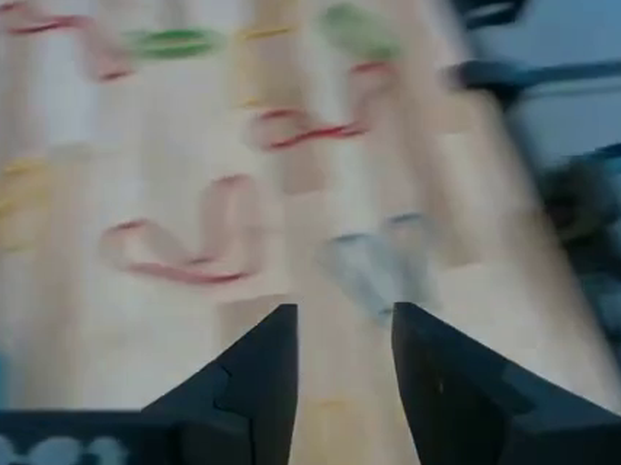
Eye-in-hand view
Depth order question: does the surface at (236, 432) come after the surface at (291, 156) going away from the camera? -> No.
Depth order question: does the surface at (358, 326) come after the surface at (150, 19) going away from the camera? -> No.
Depth order question: does the surface at (5, 403) come after the surface at (115, 455) going away from the camera? -> Yes.
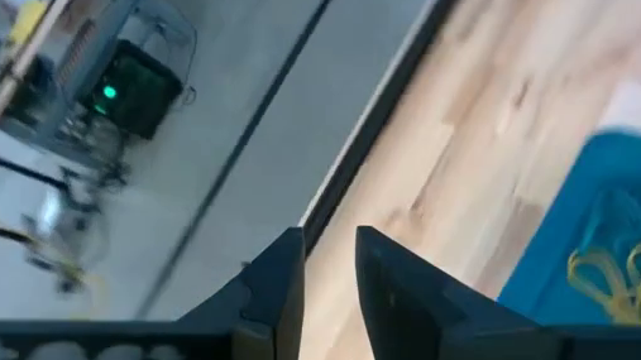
Depth order question: does the surface at (261, 187) come after the surface at (618, 34) going away from the camera? -> Yes.
Depth order question: does the surface at (56, 132) come after the surface at (292, 209) going away from the camera? -> Yes.
Depth order question: does the surface at (630, 166) come after the surface at (111, 152) going away from the camera? -> No.
